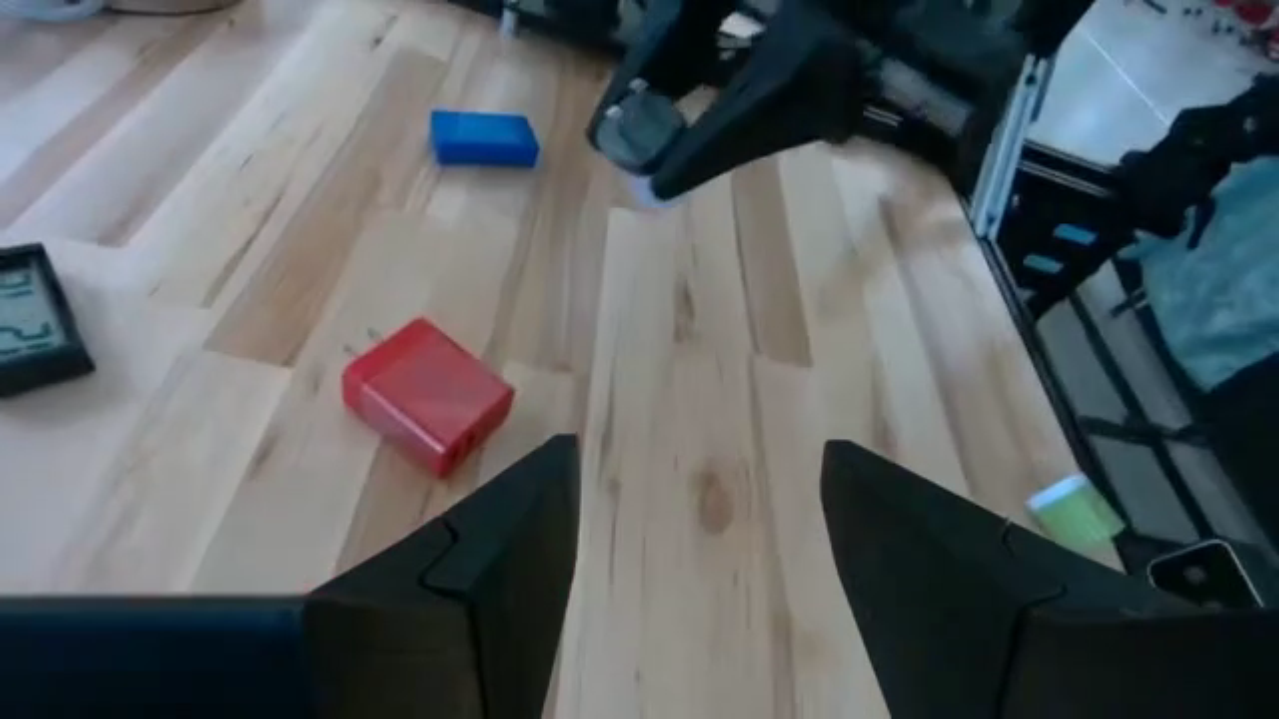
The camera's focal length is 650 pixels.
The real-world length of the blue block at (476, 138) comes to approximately 64 mm.
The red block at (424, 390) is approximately 60 mm in width.
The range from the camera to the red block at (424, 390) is 269 mm.
